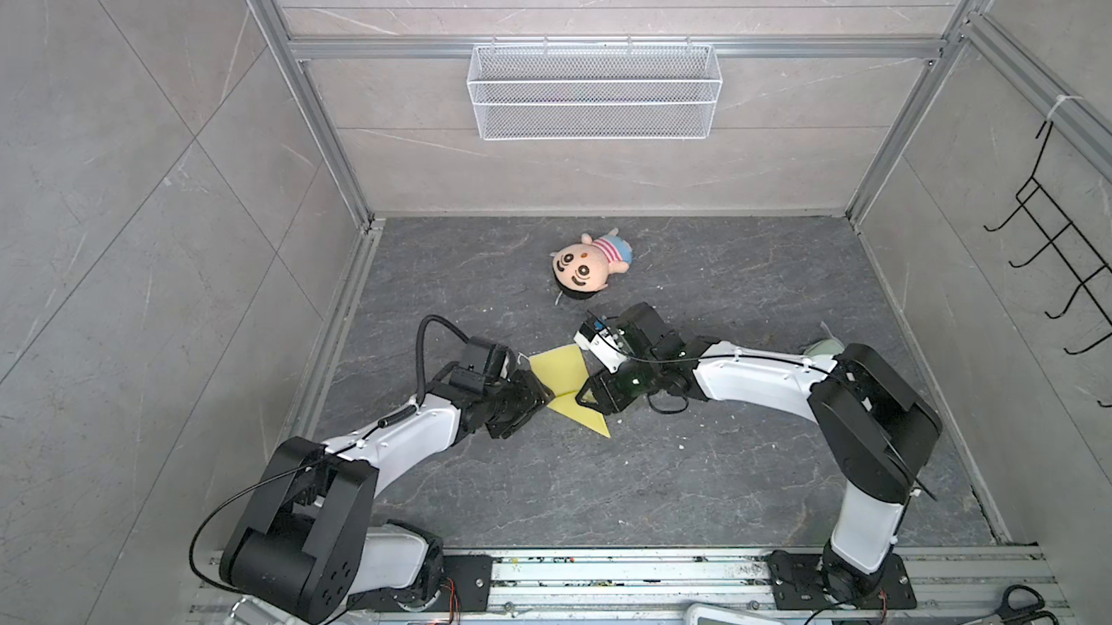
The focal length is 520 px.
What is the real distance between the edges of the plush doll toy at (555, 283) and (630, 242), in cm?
18.3
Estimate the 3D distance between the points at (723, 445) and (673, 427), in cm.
8.8
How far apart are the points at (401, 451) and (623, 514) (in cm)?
42.8
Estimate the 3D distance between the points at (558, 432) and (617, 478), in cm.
12.5
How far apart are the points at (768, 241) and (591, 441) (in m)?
0.623
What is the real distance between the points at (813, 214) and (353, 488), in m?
1.169
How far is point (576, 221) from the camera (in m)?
1.232
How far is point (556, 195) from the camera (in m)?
1.223
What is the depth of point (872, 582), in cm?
62.7
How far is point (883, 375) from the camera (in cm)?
51.5
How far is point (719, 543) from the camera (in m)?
0.787
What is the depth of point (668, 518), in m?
0.811
